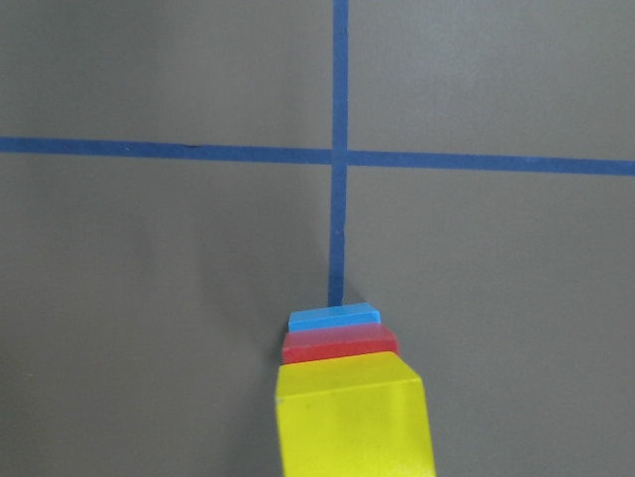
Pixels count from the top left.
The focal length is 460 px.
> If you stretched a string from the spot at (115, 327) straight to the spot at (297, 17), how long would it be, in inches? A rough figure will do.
9in
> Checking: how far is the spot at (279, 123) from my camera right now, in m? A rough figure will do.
0.30m
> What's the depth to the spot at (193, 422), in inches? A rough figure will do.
12in
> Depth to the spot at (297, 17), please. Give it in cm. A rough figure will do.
30cm
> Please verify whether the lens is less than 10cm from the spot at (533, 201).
nope
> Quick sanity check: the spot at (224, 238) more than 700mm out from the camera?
nope
